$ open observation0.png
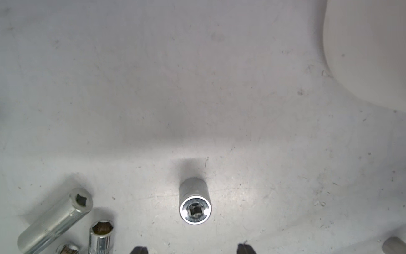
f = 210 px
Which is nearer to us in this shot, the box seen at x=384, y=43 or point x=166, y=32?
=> the box seen at x=384, y=43
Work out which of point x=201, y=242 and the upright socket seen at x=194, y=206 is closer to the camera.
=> the upright socket seen at x=194, y=206
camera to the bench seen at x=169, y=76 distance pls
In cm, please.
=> 11.9 cm
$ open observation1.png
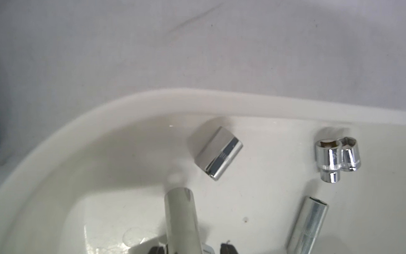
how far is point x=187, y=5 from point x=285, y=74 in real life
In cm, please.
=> 7.5 cm
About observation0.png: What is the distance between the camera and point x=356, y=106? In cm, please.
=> 13.9 cm
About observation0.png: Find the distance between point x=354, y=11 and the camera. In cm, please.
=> 9.9 cm
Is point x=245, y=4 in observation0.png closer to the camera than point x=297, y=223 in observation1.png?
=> yes
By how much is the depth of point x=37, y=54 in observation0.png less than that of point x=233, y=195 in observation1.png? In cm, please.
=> 3.5 cm
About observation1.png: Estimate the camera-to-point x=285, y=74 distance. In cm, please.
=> 14.4 cm
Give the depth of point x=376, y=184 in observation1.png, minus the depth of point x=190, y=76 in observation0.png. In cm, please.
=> 6.1 cm
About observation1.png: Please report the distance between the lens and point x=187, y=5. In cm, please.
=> 10.9 cm
